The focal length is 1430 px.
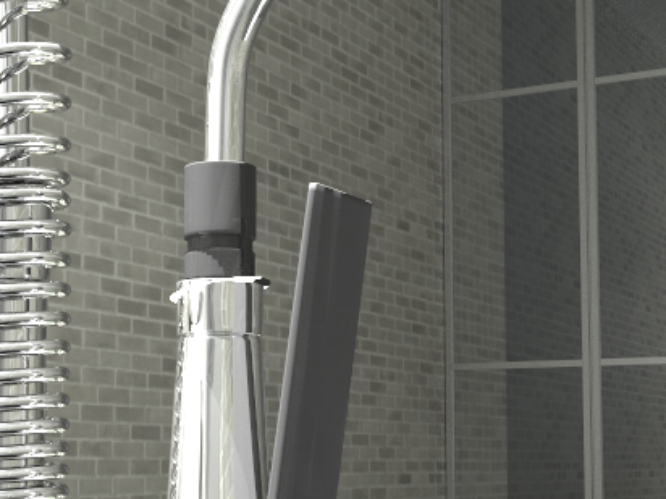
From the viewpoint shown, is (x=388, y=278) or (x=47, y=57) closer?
(x=47, y=57)

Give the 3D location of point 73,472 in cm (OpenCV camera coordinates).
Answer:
(-120, 103, 652)

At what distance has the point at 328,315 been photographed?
1.07 feet

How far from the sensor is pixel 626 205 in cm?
1009

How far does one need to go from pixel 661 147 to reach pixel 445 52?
1.80m

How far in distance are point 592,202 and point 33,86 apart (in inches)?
192

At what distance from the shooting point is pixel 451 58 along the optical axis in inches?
427

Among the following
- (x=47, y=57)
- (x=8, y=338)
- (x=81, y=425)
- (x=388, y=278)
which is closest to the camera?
(x=8, y=338)

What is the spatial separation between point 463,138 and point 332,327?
10.5 m

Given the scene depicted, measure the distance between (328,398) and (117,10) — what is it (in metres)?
6.98

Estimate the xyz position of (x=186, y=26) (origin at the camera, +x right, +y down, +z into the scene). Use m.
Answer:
(-0.78, -1.19, 7.69)

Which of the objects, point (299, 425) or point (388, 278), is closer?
point (299, 425)

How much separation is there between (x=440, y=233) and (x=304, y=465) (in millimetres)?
10337

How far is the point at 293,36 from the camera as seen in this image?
28.8 feet

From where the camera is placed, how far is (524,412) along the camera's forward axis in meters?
10.2

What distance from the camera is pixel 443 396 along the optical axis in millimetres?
10477

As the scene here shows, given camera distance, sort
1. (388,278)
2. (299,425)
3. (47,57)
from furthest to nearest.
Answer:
(388,278)
(47,57)
(299,425)

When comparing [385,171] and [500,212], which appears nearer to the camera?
[385,171]

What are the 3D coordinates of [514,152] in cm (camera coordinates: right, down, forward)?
(130, -69, 1051)

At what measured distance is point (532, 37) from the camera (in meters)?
10.6

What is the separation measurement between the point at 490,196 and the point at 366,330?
5.69ft

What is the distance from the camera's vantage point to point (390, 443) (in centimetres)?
962

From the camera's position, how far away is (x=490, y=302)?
10.4 m
